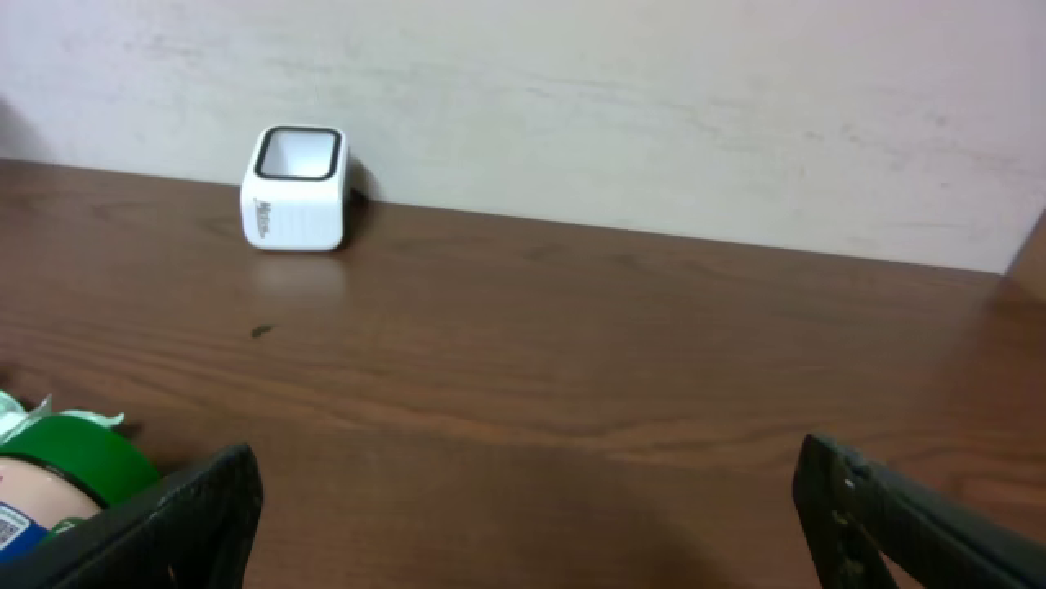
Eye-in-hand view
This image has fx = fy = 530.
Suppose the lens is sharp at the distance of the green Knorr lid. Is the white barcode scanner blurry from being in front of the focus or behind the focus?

behind the focus

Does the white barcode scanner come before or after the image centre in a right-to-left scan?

after

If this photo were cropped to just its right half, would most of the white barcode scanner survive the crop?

no

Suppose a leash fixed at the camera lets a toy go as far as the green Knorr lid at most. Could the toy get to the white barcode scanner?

no

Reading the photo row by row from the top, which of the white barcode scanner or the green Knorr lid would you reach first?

the white barcode scanner

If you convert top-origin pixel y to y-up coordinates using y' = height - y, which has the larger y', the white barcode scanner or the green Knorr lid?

the white barcode scanner

